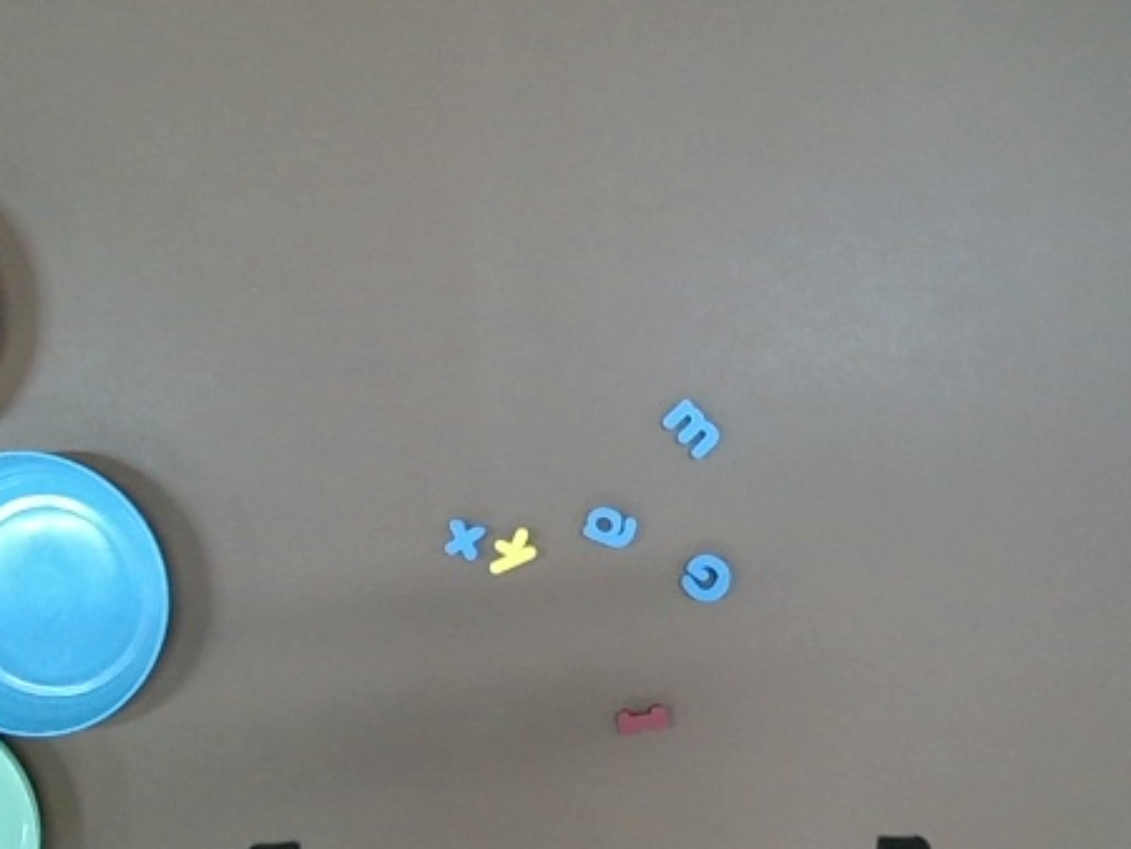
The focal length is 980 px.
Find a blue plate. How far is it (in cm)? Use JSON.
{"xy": [26, 563], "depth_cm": 67.9}
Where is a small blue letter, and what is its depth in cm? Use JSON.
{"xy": [694, 430], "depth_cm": 65.2}
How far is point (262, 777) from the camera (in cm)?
69.0
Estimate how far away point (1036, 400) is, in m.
0.64
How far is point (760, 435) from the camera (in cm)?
65.5
